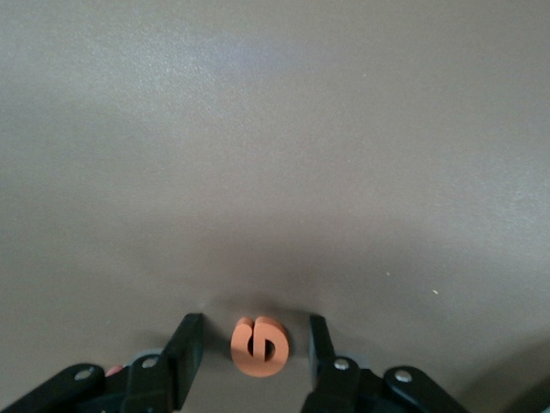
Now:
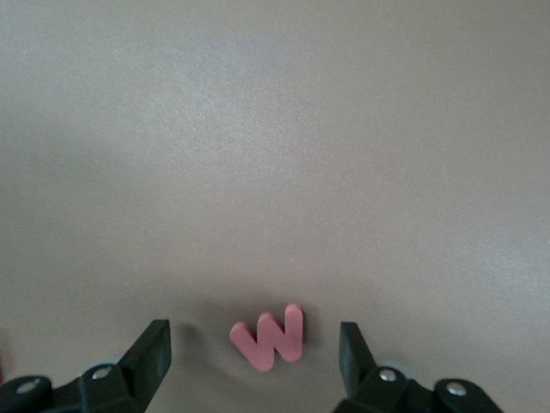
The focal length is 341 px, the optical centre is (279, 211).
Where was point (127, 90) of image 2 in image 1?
out of view
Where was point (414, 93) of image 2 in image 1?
[217, 118]
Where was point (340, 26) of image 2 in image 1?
[118, 44]
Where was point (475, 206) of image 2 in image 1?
[302, 243]
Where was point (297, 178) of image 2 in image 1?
[97, 234]
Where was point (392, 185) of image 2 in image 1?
[204, 230]
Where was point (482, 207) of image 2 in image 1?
[310, 243]
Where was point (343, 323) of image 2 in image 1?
on the gripper
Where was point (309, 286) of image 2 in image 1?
[129, 346]
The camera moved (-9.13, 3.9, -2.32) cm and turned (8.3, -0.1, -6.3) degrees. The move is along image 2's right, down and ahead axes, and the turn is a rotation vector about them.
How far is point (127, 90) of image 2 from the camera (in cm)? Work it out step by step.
Match in image 1: out of view, so can't triangulate
Depth by eye ≈ 17.3 cm
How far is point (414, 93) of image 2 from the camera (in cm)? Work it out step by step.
Match in image 1: (217, 118)
Lens distortion: small
Without the rotation = (217, 118) rotated by (-8.3, 0.1, 6.3) degrees = (227, 163)
Disparity in x = 227 - 414 = -187 px
Pixels from centre = 227 - 279 = -52 px
Depth = (focal length · move right - pixels from centre · move ahead) / disparity = (341 · (-9.13) - (-52) · (-2.32)) / (-187) = (-3113.33 - 120.64) / (-187) = -3233.97 / (-187) = 17.3 cm
